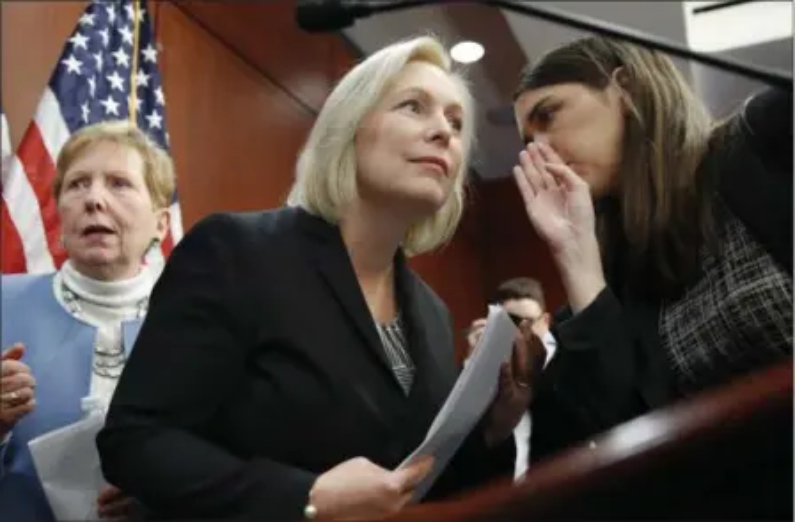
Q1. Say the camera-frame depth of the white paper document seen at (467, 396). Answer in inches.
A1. About 73.6 in.

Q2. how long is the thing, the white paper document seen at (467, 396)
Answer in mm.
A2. 250 mm.

